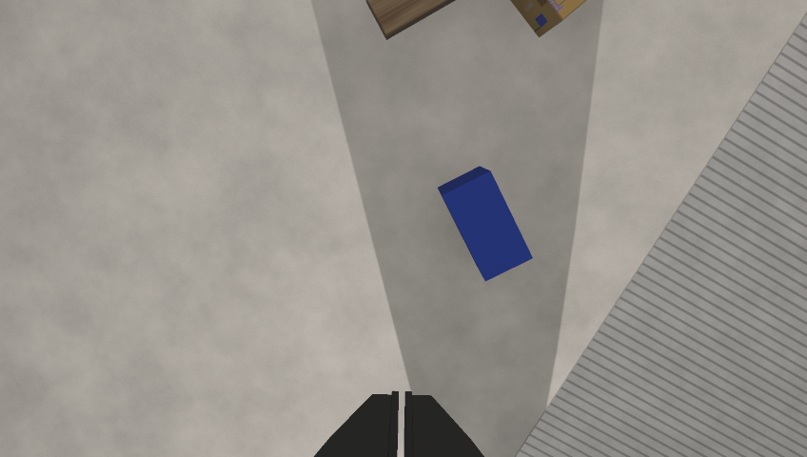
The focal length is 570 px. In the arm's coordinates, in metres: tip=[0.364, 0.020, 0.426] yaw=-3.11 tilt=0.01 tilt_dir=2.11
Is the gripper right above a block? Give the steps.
Block: pixel (484, 222)
Where the gripper would land: (404, 198)
Error right in the image ≈ 0.055 m
Error up in the image ≈ -0.009 m
Image right, in the arm's axes = (cos(yaw), sin(yaw)) = (cos(-3.11), sin(-3.11)) = (-1.000, -0.032)
Image up, in the arm's axes = (-sin(yaw), cos(yaw)) = (0.032, -1.000)
Move = error right × image right + error up × image up = 0.055 × (-1.000, -0.032) + (-0.009) × (0.032, -1.000) = (-0.055, 0.007) m
New position = tip + move = (0.364, 0.020) + (-0.055, 0.007) = (0.309, 0.027) m
Length of the move = √((-0.055)² + 0.007²) = 0.055 m
Lined up (within 0.02 m)? 0.055 ≥ 0.02, so no
